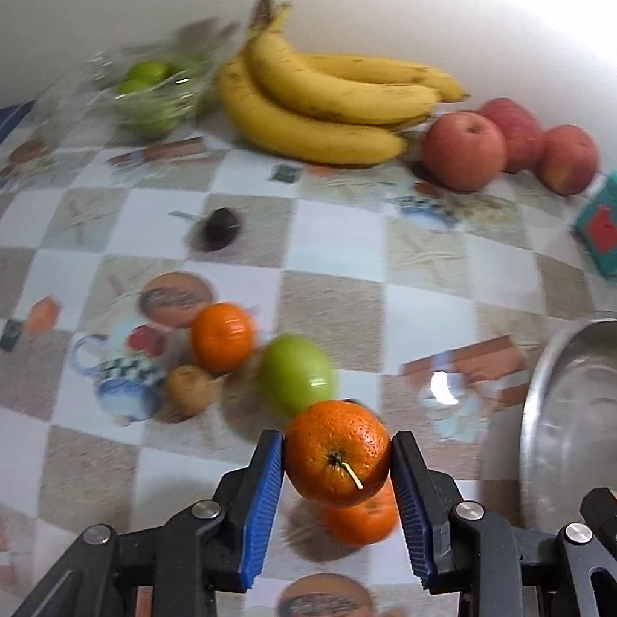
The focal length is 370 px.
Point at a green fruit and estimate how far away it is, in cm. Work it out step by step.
Location: (297, 376)
Opposite edges: (260, 388), (328, 357)
Span in pixels = √((328 − 260)² + (388 − 357)²) = 75 px
Physical span ≈ 3.6 cm
Distance = focal length × physical span ÷ span in pixels = 370 × 3.6 ÷ 75 = 17.8 cm
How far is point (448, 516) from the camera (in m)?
0.07
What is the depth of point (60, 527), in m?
0.15
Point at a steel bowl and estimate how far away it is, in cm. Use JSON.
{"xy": [610, 417], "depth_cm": 22.5}
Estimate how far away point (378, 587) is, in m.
0.17
